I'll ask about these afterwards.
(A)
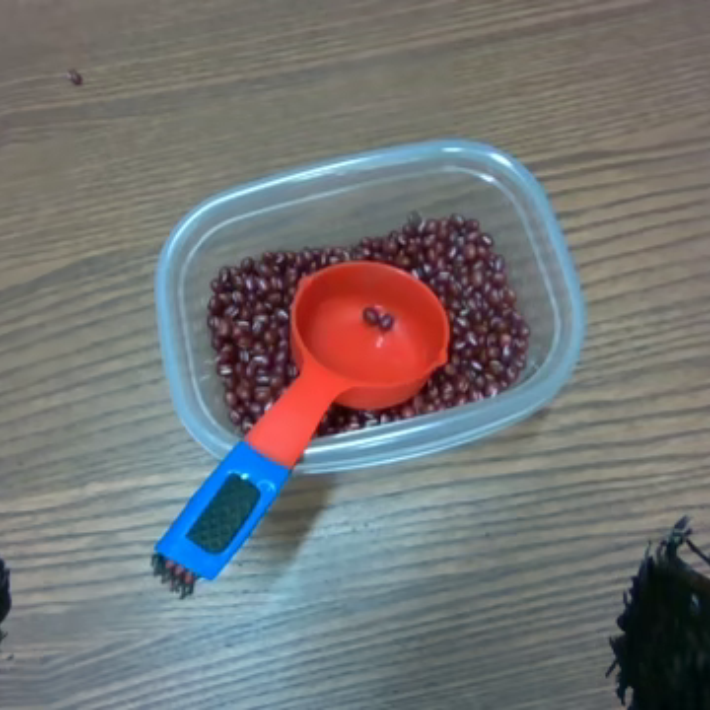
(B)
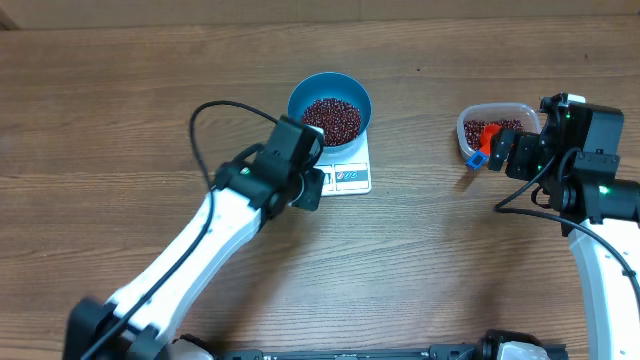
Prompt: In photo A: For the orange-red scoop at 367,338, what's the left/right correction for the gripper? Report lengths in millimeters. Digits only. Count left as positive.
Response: -19

